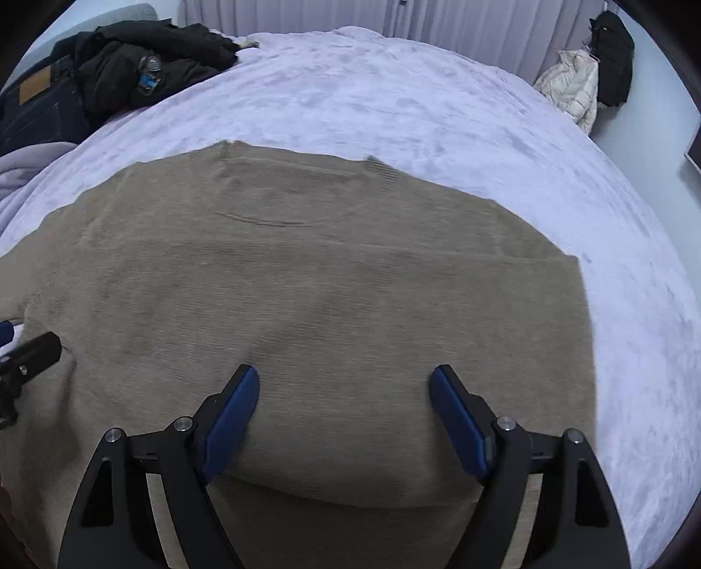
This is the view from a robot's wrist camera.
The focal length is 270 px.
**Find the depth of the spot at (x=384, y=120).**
About 24.9cm from the camera.

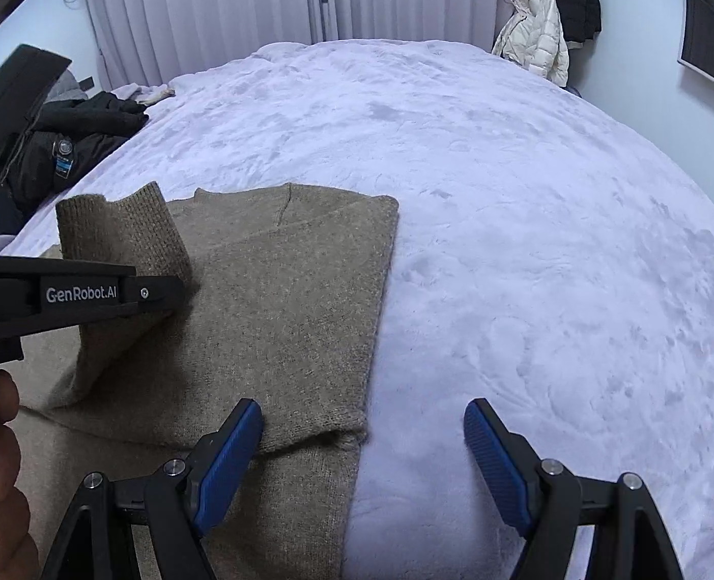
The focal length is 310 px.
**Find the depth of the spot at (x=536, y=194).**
About 22.2cm from the camera.

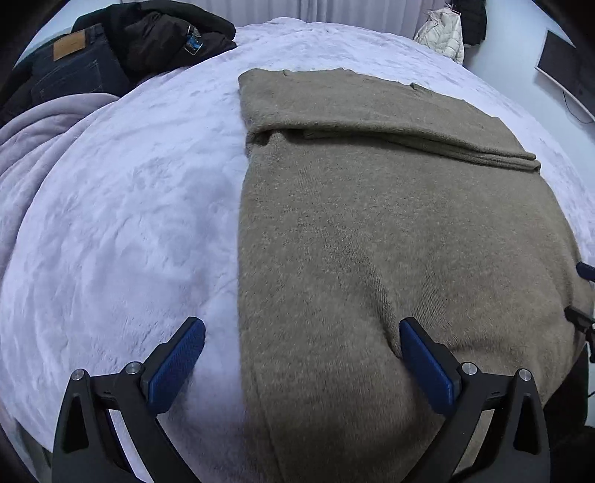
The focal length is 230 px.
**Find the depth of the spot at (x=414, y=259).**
About 11.1cm from the camera.

